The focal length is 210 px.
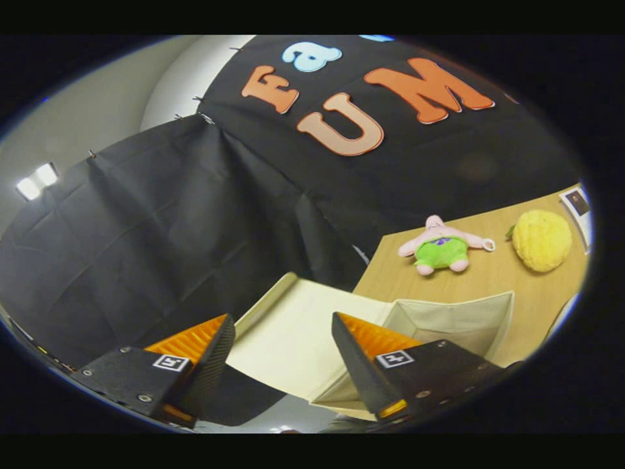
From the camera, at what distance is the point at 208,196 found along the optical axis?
770 mm

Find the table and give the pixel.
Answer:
(510, 273)

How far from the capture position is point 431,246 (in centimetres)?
43.9

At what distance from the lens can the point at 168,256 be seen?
0.658 metres

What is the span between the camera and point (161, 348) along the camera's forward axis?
0.080 metres

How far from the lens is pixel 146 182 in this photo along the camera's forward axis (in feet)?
2.065

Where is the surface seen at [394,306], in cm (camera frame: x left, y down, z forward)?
(-12.8, 12.1, 28.9)

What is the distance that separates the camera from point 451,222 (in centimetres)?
60.7

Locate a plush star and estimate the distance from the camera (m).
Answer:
(441, 246), 0.418 m

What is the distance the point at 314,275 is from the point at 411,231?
596mm

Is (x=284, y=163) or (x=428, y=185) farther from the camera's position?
(x=284, y=163)

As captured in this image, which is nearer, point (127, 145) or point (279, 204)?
point (127, 145)

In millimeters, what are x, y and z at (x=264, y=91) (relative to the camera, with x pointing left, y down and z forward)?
(158, -648, 641)

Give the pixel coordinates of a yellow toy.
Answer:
[541, 240]

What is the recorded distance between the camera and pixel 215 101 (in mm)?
750

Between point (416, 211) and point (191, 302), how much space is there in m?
0.971

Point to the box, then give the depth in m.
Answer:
(446,318), 0.256 m

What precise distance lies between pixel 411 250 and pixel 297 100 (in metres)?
0.688

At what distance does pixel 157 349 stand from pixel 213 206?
791mm

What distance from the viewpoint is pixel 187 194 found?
0.732 m
